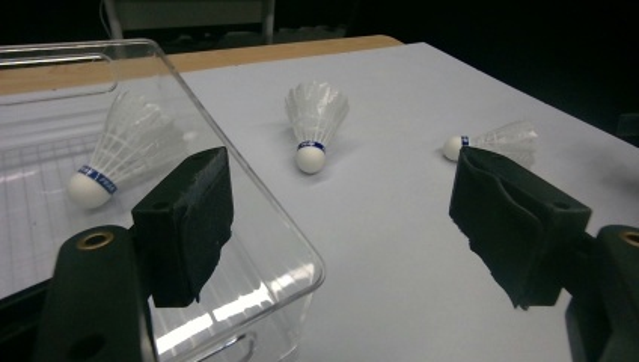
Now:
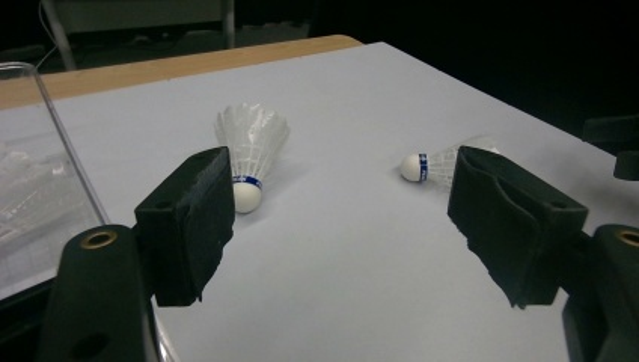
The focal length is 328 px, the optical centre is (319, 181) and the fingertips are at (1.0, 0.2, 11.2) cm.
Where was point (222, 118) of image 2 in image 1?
[294, 93]
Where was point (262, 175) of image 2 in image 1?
[326, 143]
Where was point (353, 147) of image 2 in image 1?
[399, 129]
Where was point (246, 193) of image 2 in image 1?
[313, 155]
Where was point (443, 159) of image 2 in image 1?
[484, 141]
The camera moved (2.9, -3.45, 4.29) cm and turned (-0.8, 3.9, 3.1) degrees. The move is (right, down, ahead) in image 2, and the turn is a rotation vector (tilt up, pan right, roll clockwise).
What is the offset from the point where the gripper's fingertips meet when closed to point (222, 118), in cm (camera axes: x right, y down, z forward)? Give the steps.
Same point in image 1: (294, 93)
Lens distortion: small
Corrected for the turn = (294, 93) rotated by (0.8, -3.9, -3.1) degrees = (266, 89)
Disparity in x = 266 - 222 = 44 px
Pixels from centre = 266 - 319 = -53 px
Depth = (focal length * move right - pixels from centre * move ahead) / disparity = (328 * 2.9 - (-53) * 4.29) / 44 = (951.2 - (-227.37)) / 44 = 1178.57 / 44 = 26.8 cm
Right of the camera = (x - centre x) * depth / focal length = (222 - 319) * 26.8 / 328 = -7.9 cm
Down from the camera = (y - centre y) * depth / focal length = (118 - 181) * 26.8 / 328 = -5.1 cm
Offset = (right, down, depth) - fingertips = (-7.9, -5.1, 26.8) - (1.0, 0.2, 11.2) = (-8.9, -5.3, 15.6) cm
If I closed now, would that point be between the fingertips? no
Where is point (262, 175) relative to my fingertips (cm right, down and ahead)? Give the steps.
Same point in image 1: (326, 143)
Lens distortion: small
Corrected for the turn = (326, 143) rotated by (0.8, -3.9, -3.1) degrees = (301, 139)
Disparity in x = 301 - 262 = 39 px
Pixels from centre = 301 - 319 = -18 px
Depth = (focal length * move right - pixels from centre * move ahead) / disparity = (328 * 2.9 - (-18) * 4.29) / 39 = (951.2 - (-77.22)) / 39 = 1028.42 / 39 = 26.4 cm
Right of the camera = (x - centre x) * depth / focal length = (262 - 319) * 26.4 / 328 = -4.6 cm
Down from the camera = (y - centre y) * depth / focal length = (175 - 181) * 26.4 / 328 = -0.5 cm
Offset = (right, down, depth) - fingertips = (-4.6, -0.5, 26.4) - (1.0, 0.2, 11.2) = (-5.6, -0.7, 15.2) cm
If I closed now, would that point be between the fingertips? no
